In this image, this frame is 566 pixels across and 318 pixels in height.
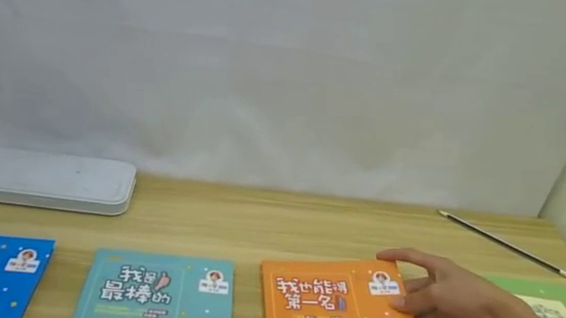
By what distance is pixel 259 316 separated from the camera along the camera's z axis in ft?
1.849

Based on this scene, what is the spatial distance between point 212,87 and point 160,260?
246mm

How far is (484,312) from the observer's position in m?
0.524

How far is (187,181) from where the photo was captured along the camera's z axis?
0.736 metres

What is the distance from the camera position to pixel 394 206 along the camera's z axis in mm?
778

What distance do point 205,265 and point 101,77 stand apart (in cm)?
28.6

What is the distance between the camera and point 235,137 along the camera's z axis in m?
0.714

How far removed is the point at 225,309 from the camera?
0.557m

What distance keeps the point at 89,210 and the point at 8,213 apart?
0.097m

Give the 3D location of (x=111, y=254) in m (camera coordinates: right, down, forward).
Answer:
(-0.191, 0.118, 0.581)

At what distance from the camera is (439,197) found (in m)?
0.801

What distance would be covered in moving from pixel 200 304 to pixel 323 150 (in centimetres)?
29.5

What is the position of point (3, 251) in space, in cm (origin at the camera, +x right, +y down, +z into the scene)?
(-30.0, 11.0, 55.2)

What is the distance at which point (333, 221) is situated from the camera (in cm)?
71.1

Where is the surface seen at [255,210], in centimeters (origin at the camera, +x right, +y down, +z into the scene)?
(-3.8, 7.6, 70.8)

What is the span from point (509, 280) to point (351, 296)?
0.208 meters

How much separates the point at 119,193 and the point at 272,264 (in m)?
0.210

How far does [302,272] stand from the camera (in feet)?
2.043
